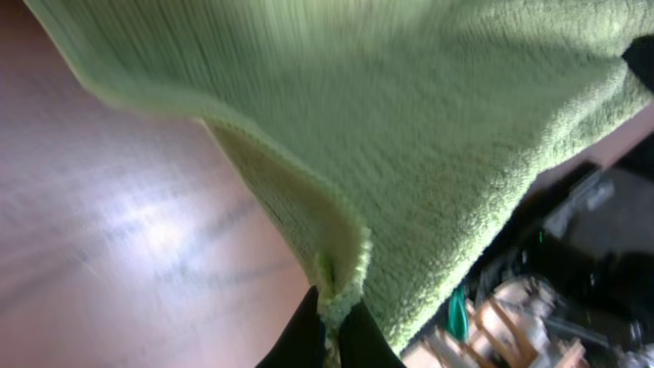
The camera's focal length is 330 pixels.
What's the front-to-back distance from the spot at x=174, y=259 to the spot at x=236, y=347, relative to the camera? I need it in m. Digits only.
0.055
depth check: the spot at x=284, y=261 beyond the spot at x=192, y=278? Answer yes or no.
Yes
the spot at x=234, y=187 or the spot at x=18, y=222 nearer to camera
spot at x=18, y=222
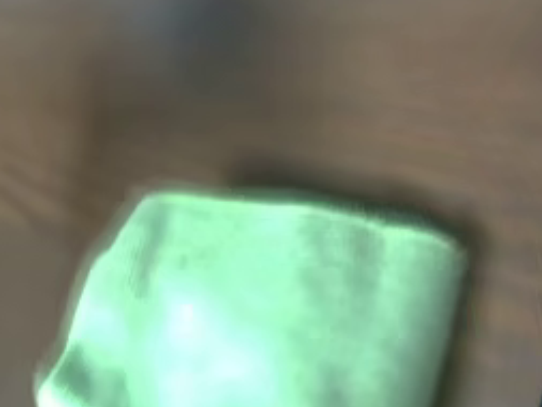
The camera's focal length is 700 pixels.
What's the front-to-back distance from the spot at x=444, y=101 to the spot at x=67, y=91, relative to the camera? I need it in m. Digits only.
0.110
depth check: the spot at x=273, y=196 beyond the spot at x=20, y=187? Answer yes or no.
No
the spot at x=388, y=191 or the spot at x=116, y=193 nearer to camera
spot at x=388, y=191
